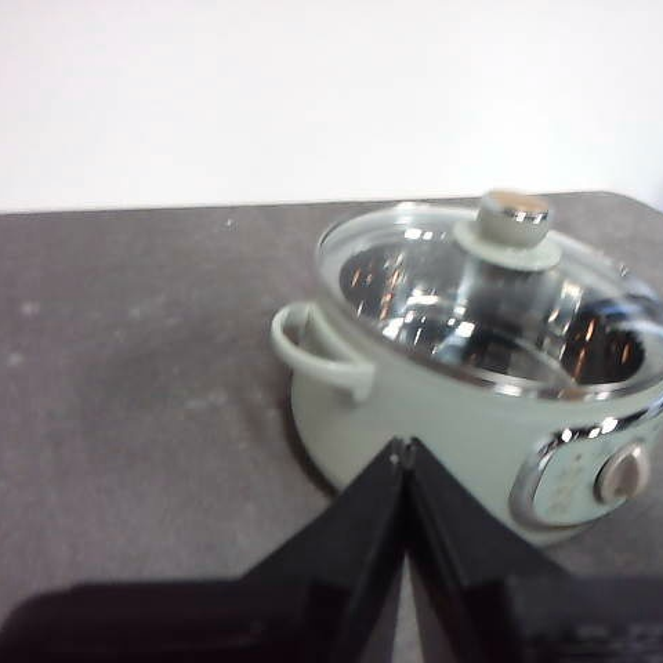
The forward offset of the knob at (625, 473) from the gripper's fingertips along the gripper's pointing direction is 19.8 cm.
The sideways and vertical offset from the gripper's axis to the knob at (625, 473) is 12.3 cm right and 12.6 cm down.
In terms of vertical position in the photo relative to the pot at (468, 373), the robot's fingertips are further down.
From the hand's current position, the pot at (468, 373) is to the right.
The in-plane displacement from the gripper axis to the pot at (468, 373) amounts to 3.2 cm right and 5.9 cm down.
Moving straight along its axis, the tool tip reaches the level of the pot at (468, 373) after 18.4 cm.
